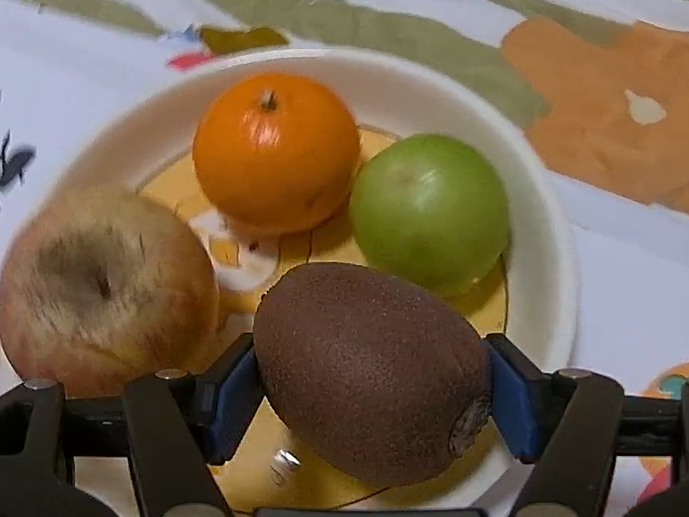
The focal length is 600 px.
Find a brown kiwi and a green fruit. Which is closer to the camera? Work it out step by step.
Brown kiwi: pixel (374, 371), depth ≈ 11.5 cm
Green fruit: pixel (428, 204), depth ≈ 18.3 cm
Depths: 11.5 < 18.3
Answer: brown kiwi
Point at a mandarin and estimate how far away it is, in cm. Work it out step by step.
Location: (276, 145)
Edges: (250, 231), (299, 75)
Size in the image = √((299 - 250)² + (231 - 75)²) = 164 px
True size ≈ 5.8 cm
Depth = focal length · true size / size in the image = 600 · 5.8 / 164 = 21.2 cm
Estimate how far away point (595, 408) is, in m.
0.084
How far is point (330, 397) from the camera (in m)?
0.116
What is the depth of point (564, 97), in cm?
49.8
